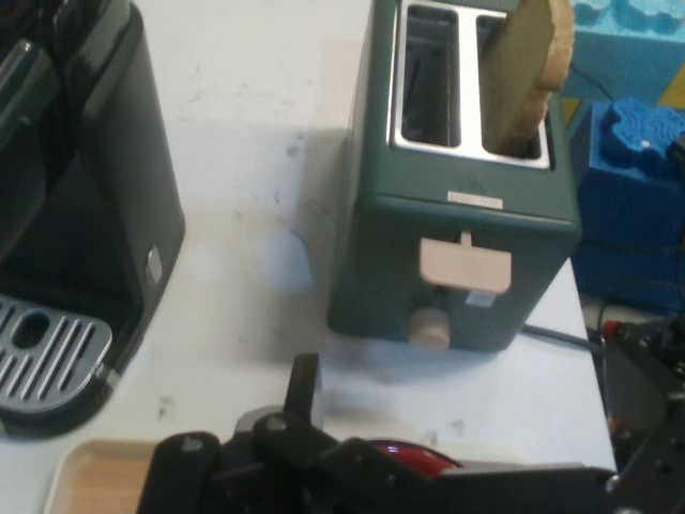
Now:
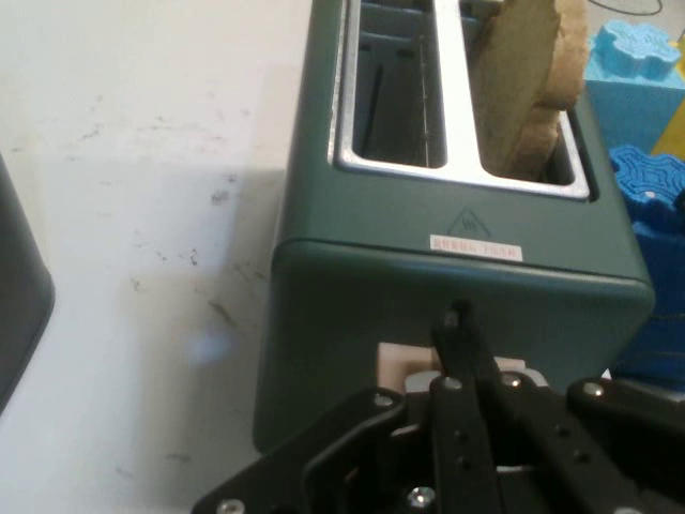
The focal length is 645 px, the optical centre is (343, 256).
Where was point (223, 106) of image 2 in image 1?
[291, 75]
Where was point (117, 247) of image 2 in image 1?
[222, 188]
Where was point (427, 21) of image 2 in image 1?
[453, 31]
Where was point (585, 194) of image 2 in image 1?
[547, 165]
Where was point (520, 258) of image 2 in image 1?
[501, 207]
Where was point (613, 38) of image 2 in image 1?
out of view
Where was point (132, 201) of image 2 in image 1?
[229, 153]
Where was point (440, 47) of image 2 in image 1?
[461, 57]
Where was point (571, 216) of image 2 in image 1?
[535, 180]
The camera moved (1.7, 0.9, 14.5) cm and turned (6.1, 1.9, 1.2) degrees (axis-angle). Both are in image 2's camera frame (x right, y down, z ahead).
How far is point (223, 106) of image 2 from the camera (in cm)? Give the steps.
In image 1: (291, 75)
Lens distortion: small
Corrected for the turn = (291, 75) rotated by (-6.1, -1.9, -1.2) degrees = (268, 148)
Shift in x = 268 - 223 = 45 px
Pixels from centre = 268 - 343 = -75 px
Depth = (focal length * move right - pixels from centre * move ahead) / shift = (645 * 1.7 - (-75) * 14.5) / 45 = (1096.5 - (-1087.5)) / 45 = 2184 / 45 = 48.5 cm
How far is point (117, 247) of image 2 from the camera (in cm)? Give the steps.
In image 1: (222, 188)
Lens distortion: small
Corrected for the turn = (222, 188) rotated by (-6.1, -1.9, -1.2) degrees = (200, 259)
Shift in x = 200 - 117 = 83 px
Pixels from centre = 200 - 343 = -143 px
Depth = (focal length * move right - pixels from centre * move ahead) / shift = (645 * 1.7 - (-143) * 14.5) / 83 = (1096.5 - (-2073.5)) / 83 = 3170 / 83 = 38.2 cm
